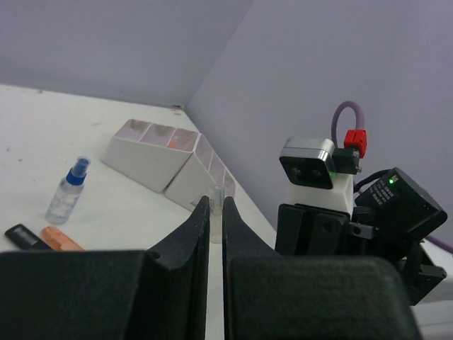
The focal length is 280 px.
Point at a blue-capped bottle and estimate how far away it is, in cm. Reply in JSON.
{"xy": [69, 189], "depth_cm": 38.4}
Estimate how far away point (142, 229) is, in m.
0.51
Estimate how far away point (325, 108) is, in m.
0.74
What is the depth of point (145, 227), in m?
0.52
